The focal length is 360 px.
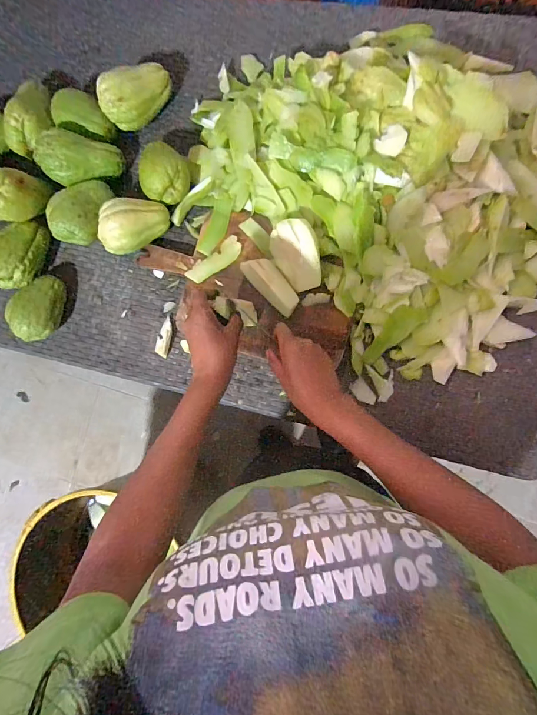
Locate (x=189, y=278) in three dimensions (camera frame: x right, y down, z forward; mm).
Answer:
(-138, -138, 630)

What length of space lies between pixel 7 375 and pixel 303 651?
65.11 inches

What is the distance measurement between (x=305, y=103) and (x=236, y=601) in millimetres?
644

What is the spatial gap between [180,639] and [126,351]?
0.548m

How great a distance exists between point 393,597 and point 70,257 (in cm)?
74.4

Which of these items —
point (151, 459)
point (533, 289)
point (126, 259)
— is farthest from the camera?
point (126, 259)

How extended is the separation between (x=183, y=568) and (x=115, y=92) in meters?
0.711

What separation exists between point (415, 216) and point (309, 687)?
1.773ft

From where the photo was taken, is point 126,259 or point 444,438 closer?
point 444,438

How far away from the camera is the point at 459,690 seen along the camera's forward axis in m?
0.160

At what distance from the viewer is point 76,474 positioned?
4.488 ft

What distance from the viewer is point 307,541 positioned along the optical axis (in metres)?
0.226

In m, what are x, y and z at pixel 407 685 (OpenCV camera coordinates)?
(0.063, 0.150, 0.165)

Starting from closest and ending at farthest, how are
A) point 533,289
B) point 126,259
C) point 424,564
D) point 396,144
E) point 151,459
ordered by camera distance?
point 424,564 < point 151,459 < point 396,144 < point 533,289 < point 126,259

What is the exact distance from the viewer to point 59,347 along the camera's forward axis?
2.226 feet

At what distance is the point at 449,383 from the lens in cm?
58.1

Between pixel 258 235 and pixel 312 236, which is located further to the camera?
pixel 258 235

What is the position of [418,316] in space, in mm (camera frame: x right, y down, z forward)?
(232, -64, 560)

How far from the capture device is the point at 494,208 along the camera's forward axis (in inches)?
20.32

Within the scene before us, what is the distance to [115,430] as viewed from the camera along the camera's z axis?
1421mm

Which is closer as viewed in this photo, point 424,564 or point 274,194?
point 424,564

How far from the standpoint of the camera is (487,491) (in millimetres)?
1161

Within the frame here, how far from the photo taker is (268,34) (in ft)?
2.152
